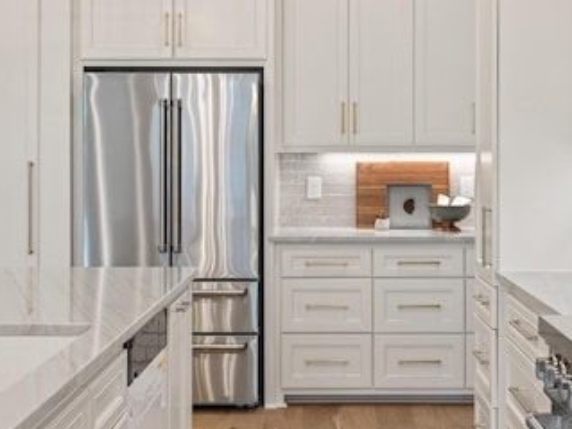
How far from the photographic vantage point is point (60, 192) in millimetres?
4927

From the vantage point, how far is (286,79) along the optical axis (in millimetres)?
5246

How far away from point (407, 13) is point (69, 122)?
181cm

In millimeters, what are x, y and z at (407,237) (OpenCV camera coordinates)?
(614, 117, 5040)

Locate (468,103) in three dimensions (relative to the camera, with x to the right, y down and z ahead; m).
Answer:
(0.95, -0.58, 5.16)

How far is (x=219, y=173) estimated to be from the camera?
16.2 ft

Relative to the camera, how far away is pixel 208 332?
503cm

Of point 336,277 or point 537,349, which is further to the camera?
point 336,277

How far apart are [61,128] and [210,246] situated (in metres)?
0.92

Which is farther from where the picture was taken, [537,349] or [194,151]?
[194,151]

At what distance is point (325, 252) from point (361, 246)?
0.18 meters

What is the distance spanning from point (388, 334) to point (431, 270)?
39 cm

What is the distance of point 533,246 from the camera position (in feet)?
11.4

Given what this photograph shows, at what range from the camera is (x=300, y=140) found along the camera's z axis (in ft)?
17.2

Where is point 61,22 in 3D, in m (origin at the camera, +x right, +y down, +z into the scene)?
(-1.09, -0.94, 4.90)

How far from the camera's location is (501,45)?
3435 millimetres

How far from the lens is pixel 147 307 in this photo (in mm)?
2707

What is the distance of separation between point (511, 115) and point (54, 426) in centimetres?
215

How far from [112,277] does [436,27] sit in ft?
8.54

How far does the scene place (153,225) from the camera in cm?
495
